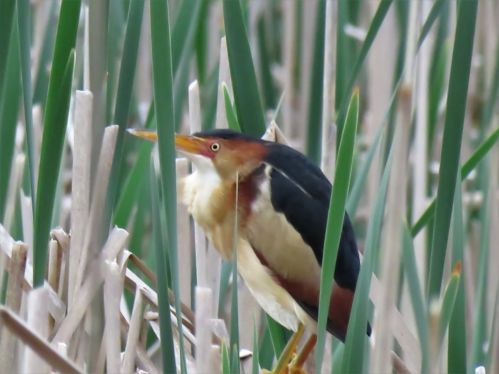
Depth to the spot at pixel (271, 188), please. Tell me briefly.
The spot at pixel (271, 188) sits about 81.6 cm away.
Which is further into the scene, the dry reed stalk at pixel (80, 183) or the spot at pixel (186, 189)? Tell me briefly.
That would be the spot at pixel (186, 189).
distance from camera to the green blade of grass at pixel (50, 169)? Tell me briefly.
Somewhere near 66.3 cm.
For the log: distance between the dry reed stalk at pixel (80, 183) and the green blade of grass at pixel (50, 169)? Tell me briefly.
They're about 4.6 cm apart.
Depth to the spot at pixel (251, 191), please. Tell me briefly.
Around 82.8 cm.
Work out how far the spot at pixel (306, 180) is from the camera's viewpoint. Tell me briefly.
I'd estimate 81.3 cm.
Between the spot at pixel (271, 188) and the spot at pixel (186, 189), how far is it? Tell me briefly.
Close to 8.5 cm.
